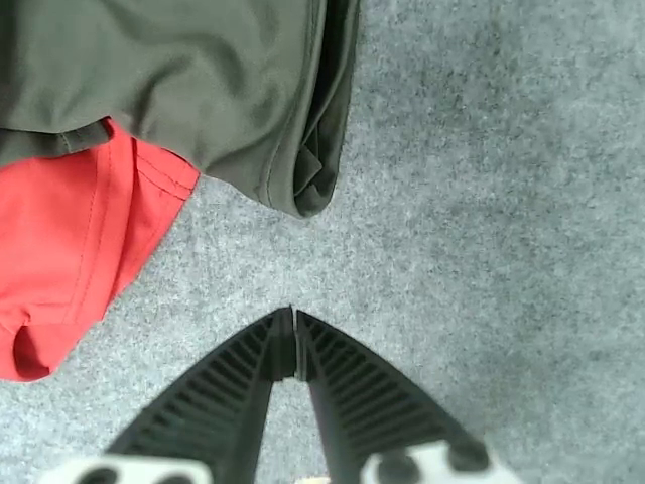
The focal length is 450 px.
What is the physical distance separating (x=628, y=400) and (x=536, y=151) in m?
0.150

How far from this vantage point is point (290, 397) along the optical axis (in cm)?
25.1

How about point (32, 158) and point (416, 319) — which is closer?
point (32, 158)

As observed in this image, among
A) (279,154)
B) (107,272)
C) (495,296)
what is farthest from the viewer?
(495,296)

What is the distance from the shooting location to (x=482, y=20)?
0.682 ft

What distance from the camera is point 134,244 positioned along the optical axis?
0.707 feet

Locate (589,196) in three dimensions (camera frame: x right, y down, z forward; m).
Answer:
(0.133, -0.023, 0.226)

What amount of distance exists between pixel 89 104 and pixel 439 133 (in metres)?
0.157

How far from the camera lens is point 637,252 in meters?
0.232

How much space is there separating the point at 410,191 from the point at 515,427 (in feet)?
0.482

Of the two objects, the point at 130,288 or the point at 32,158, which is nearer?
the point at 32,158

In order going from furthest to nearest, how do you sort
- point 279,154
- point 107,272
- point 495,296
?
point 495,296 > point 107,272 > point 279,154

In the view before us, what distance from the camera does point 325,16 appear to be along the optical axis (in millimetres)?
201

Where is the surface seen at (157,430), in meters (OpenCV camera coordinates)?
(-0.029, 0.034, 0.082)

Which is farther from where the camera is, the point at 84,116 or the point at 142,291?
the point at 142,291

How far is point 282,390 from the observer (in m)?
0.251

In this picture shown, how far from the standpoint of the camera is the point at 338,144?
217 mm

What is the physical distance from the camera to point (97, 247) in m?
0.204

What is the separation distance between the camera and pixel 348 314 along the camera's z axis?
9.47 inches

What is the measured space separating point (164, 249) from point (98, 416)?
0.107 m

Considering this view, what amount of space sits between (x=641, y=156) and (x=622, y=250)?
4.7 centimetres

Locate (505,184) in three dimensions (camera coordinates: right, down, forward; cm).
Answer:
(9.1, -2.9, 22.5)

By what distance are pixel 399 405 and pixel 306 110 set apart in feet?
0.423
